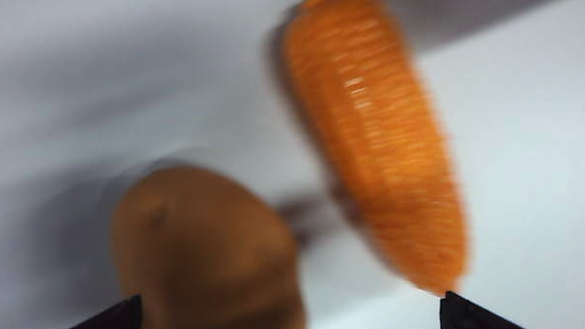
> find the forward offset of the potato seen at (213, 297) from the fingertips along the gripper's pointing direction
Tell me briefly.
Around 0.019 m forward.
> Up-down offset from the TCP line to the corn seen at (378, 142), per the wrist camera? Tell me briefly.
I'd say 0.039 m up.
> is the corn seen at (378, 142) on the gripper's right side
Yes
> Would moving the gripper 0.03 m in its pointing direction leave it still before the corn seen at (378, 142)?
Yes
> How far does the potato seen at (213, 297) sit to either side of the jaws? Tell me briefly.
Maybe 0.028 m left.
